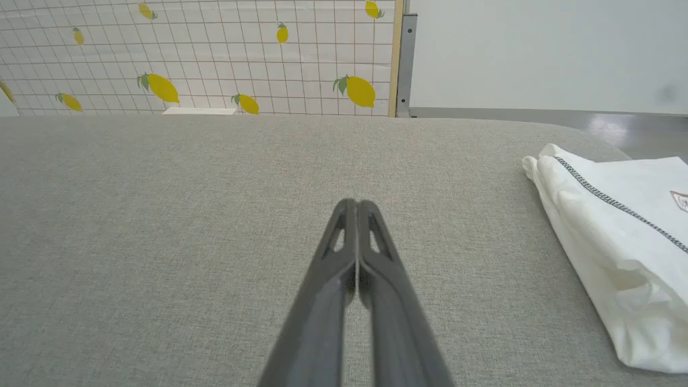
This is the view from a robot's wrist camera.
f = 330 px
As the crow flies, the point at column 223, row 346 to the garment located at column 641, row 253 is 25.4 cm.
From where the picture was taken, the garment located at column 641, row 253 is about 19.1 cm away.
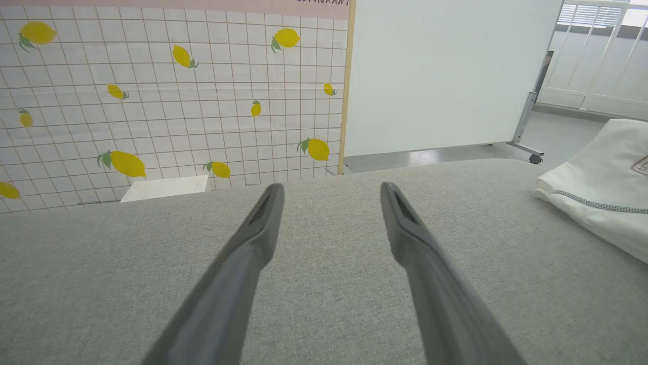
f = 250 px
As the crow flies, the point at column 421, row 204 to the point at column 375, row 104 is 83.7 cm.
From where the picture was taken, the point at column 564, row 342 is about 17.1 cm away.
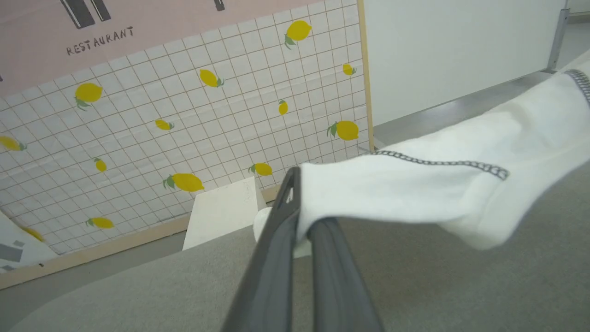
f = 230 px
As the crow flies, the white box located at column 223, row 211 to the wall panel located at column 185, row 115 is 31.8 cm.
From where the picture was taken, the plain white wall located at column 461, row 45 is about 96.6 cm away.
